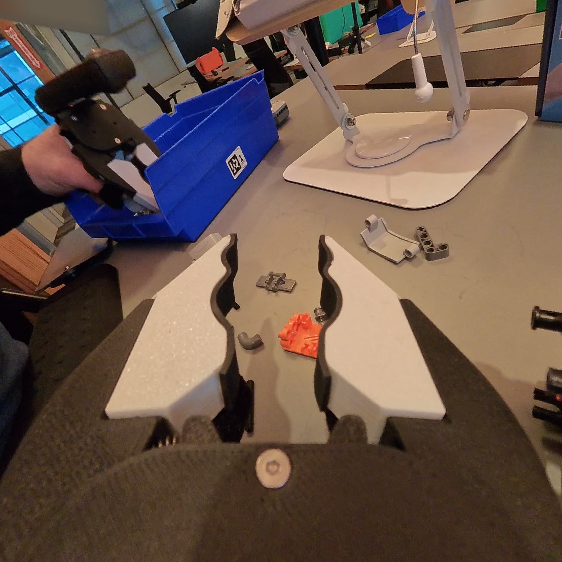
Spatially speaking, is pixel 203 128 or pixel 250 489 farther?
pixel 203 128

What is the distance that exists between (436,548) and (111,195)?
0.399 meters

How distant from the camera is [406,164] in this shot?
29.6 centimetres

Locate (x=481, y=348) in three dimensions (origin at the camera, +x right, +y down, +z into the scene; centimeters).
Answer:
(10.8, 3.5, 16.3)

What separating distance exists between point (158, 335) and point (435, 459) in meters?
0.068

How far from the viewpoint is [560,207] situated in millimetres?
200

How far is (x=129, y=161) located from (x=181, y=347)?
1.101 feet

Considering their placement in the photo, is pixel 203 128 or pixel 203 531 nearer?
pixel 203 531

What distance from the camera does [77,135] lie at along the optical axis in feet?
0.963

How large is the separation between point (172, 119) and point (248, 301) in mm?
459

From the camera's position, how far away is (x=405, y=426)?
62 millimetres

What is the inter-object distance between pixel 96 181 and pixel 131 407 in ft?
1.169

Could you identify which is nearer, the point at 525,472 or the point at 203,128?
the point at 525,472

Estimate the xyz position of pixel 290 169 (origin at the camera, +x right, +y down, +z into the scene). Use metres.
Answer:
(0.011, -0.153, 0.391)

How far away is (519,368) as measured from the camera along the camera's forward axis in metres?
0.150

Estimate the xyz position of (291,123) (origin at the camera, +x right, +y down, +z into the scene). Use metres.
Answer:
(0.017, -0.295, 0.530)

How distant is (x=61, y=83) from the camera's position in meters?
0.271

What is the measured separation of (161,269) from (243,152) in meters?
0.205

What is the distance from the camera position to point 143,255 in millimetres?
397

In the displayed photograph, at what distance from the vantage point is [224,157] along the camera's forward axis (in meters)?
0.385

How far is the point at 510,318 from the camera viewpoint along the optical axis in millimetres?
167
